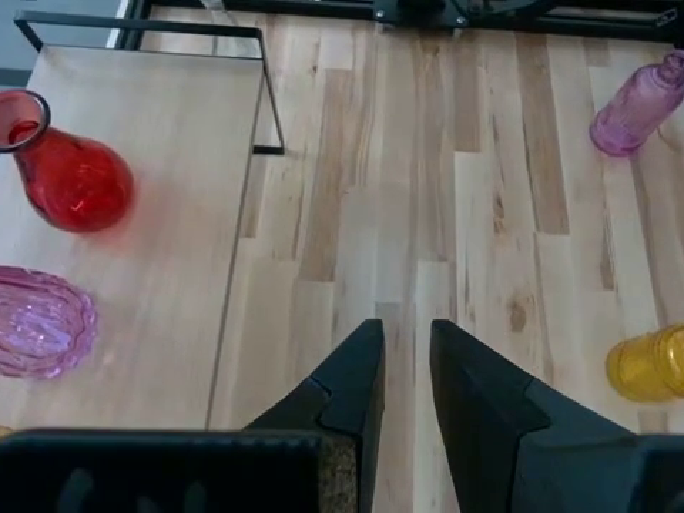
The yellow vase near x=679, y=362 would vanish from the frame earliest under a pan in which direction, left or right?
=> left
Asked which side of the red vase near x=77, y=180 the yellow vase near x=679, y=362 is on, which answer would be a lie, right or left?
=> left
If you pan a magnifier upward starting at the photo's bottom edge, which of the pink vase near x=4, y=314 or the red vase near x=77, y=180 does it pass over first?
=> the pink vase
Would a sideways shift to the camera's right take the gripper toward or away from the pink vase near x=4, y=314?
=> away from
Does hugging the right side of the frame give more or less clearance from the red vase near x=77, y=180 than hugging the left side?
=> more
